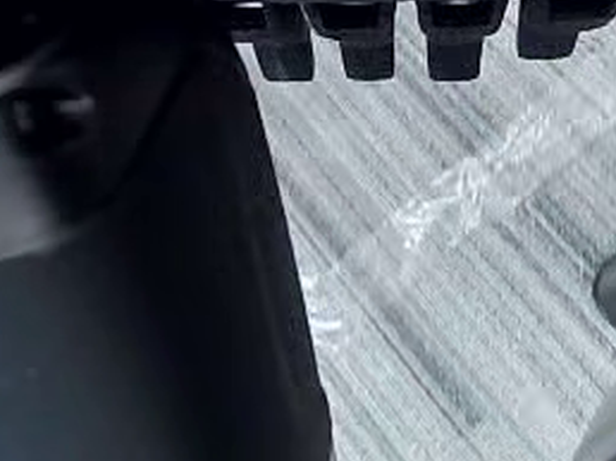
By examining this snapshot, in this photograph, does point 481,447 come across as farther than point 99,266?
Yes

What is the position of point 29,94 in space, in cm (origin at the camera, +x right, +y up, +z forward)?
(-1.8, 0.9, 4.7)

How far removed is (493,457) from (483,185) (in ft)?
0.70

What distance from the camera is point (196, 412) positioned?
6.0 cm

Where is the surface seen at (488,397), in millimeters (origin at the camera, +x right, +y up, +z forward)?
(142, -130, 567)

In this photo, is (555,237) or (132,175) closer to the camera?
(132,175)

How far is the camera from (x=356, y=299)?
2.008ft

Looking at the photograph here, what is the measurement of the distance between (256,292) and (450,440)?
0.54 meters

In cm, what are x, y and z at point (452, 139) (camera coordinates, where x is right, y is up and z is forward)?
(12.2, 7.7, 59.7)

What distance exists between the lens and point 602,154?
55.2cm

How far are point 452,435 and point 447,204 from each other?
0.602ft

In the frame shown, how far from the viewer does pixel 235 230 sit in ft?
0.21

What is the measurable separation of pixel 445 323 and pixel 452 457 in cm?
10.2

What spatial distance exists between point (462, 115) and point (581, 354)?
8.44 inches

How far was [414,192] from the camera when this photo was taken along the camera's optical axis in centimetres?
60.4

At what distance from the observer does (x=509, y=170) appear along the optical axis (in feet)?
1.89

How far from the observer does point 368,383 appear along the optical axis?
0.60m

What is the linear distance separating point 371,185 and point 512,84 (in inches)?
5.79

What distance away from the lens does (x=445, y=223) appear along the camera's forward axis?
592mm

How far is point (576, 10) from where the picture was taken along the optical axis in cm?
10.2

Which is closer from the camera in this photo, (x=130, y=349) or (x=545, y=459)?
(x=130, y=349)
